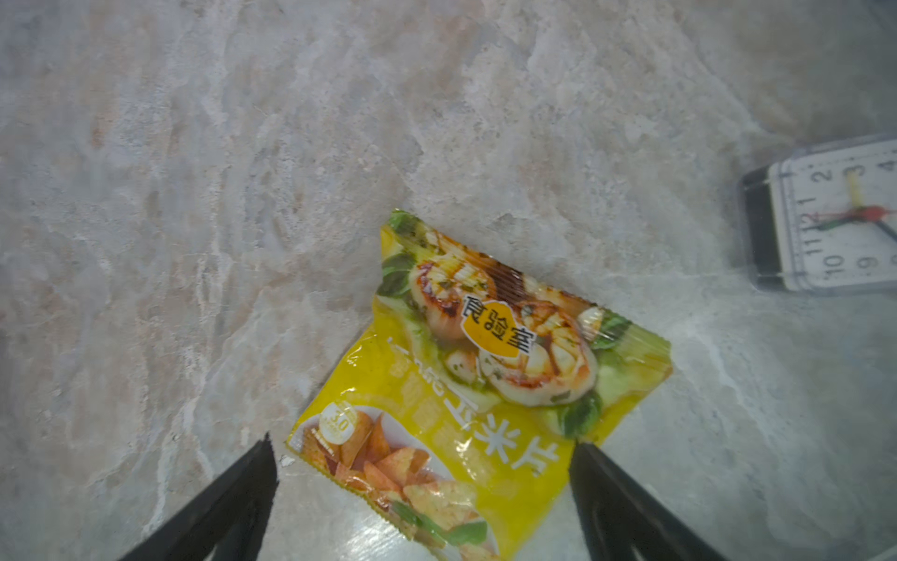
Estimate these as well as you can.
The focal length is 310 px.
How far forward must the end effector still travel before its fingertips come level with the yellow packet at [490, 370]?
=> Roughly 0.037 metres
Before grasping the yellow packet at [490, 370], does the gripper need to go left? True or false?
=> False
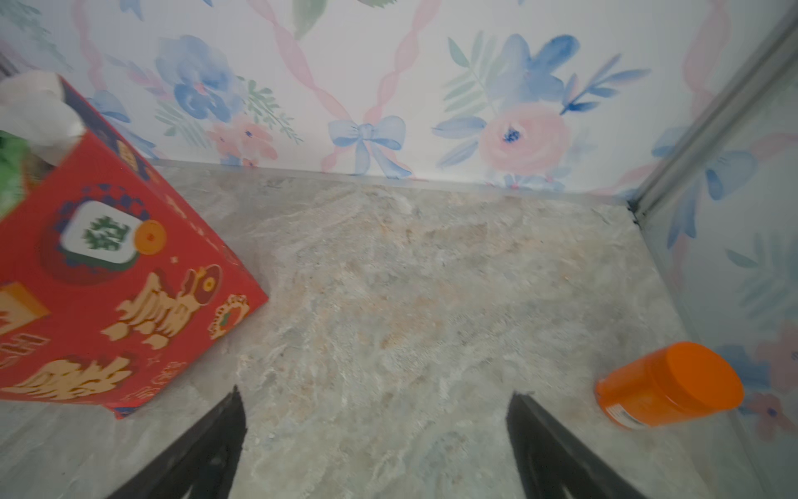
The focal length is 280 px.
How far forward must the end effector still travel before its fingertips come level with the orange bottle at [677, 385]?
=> Roughly 0.094 metres
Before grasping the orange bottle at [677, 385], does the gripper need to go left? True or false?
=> False
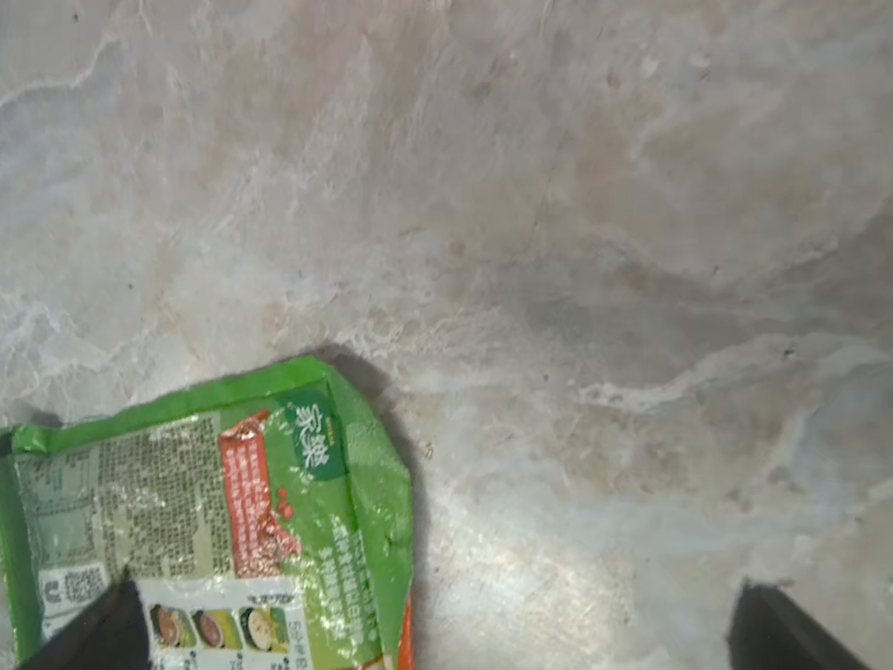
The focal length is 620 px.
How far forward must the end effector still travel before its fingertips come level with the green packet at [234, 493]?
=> Roughly 0.093 metres
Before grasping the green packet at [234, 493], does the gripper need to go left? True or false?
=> True
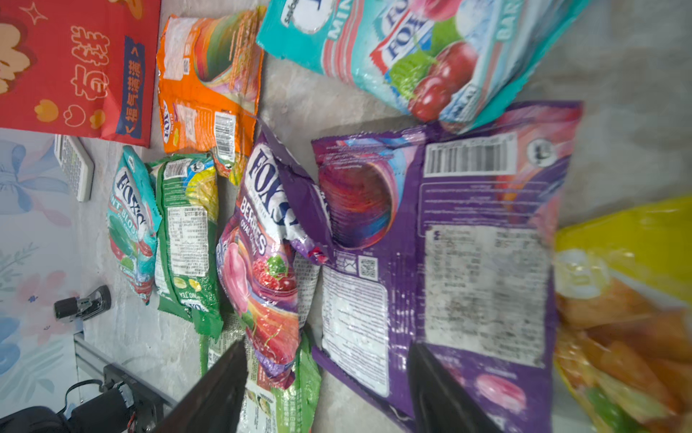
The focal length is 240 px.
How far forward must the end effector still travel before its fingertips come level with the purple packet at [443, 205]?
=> Roughly 0.041 metres
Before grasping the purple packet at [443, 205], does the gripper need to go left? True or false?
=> False
